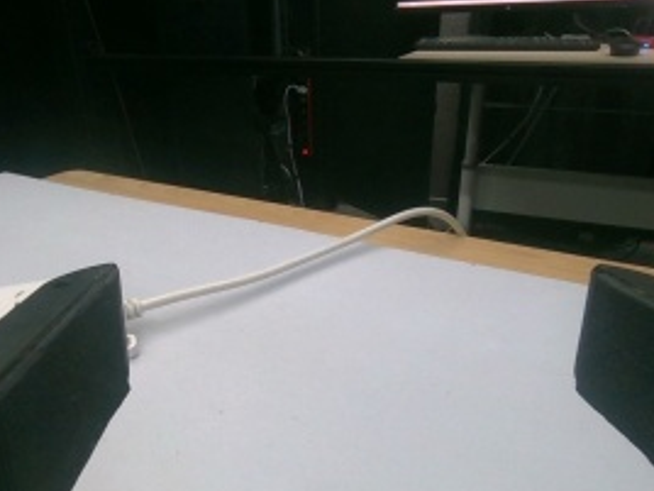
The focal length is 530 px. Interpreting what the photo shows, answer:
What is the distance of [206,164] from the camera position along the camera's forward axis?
1711mm

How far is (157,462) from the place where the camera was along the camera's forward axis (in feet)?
0.772

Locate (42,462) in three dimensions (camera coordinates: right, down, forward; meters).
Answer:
(-0.035, 0.026, 0.062)

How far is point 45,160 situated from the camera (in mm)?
1305

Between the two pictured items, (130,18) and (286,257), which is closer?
(286,257)

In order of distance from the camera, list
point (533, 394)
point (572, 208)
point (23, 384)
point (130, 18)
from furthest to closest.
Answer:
1. point (572, 208)
2. point (130, 18)
3. point (533, 394)
4. point (23, 384)

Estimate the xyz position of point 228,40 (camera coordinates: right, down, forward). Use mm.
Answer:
(-301, -621, 1596)

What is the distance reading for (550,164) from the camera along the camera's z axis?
2.129 meters

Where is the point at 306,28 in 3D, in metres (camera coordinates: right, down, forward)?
(-0.087, -0.873, 2.141)

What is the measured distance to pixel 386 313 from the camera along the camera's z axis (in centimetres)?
36.0

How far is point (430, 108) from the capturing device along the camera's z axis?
2.092 m

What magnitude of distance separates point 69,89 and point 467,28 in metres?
1.190

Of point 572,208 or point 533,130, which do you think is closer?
point 572,208

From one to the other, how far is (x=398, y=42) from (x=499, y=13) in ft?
1.604

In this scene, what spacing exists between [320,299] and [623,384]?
0.294 meters

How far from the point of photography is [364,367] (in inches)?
12.00

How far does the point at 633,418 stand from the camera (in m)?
0.087

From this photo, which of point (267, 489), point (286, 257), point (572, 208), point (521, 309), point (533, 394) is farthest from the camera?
point (572, 208)

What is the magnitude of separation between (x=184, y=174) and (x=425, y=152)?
0.979 metres

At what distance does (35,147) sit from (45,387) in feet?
4.644

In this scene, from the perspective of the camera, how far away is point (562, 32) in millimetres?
1543

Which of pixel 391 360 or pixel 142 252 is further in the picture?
pixel 142 252

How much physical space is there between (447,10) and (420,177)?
0.737 m
